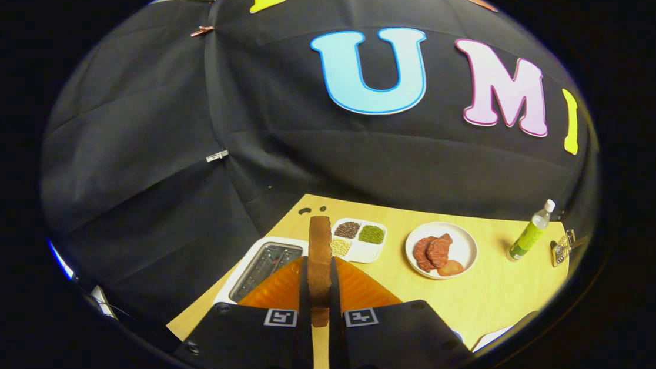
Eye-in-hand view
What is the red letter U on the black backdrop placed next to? The letter U is blue rather than red, and it is next to a pink letter M.
Not the pixel distance, the real one: how far is the upright brown bread slice at 320,257 from the divided tray at 372,252? Report lengths in centimeters. Just the number. 38.0
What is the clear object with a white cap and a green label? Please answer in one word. Bottle
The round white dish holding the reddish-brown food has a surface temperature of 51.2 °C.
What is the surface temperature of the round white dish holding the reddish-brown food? The surface temperature of the round white dish is 51.2 °C.
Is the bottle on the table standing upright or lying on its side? Standing upright
I'm trying to tell which is farther from the camera, the upright brown bread slice at 320,257 or the divided tray at 372,252. divided tray
Tell me the distance from the viewpoint to the spot at 261,263. Report lengths in centimeters. Just the number. 29.4
